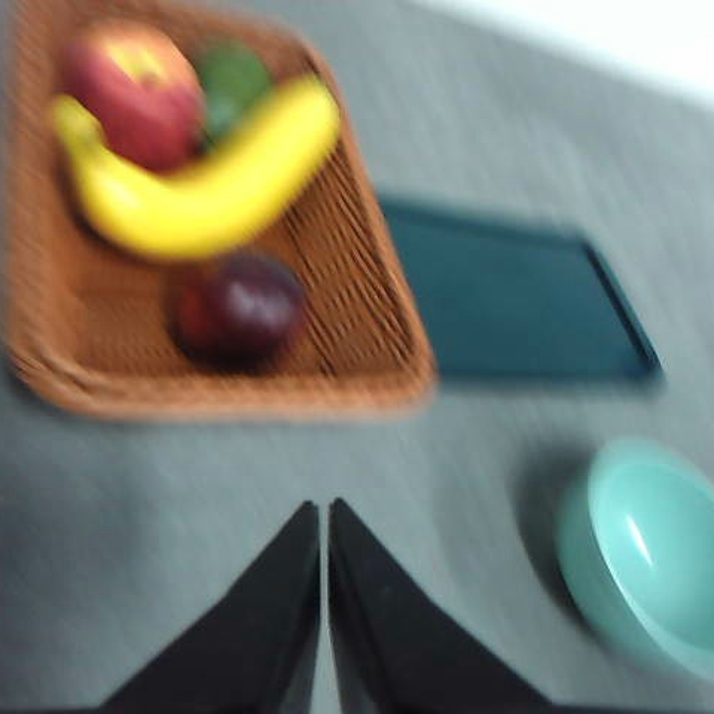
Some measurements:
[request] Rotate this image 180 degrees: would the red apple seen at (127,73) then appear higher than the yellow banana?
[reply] no
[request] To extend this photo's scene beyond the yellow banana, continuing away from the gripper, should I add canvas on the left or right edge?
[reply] left
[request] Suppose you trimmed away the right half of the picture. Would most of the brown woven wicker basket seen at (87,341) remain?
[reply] yes
